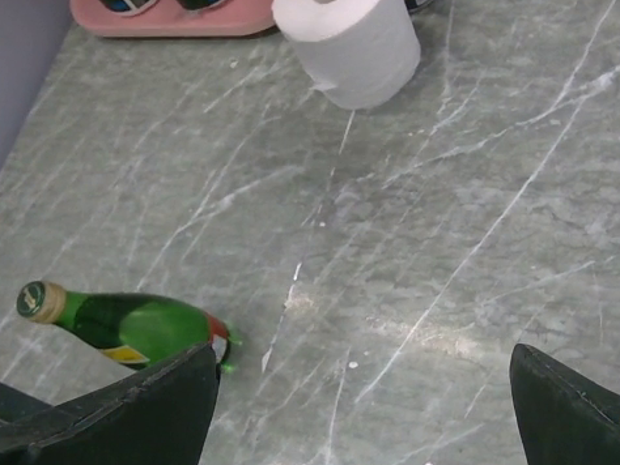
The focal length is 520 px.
Q: Where is the paper towel roll relative to the bottle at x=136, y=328 in the image, left or right?
A: Right.
Q: In this photo, which way must the paper towel roll travel vertically to reach the bottle: up or down?
A: Down.
Q: Moving 3 inches along the pointing direction, do the gripper's fingertips undershoot the bottle?
A: Yes.
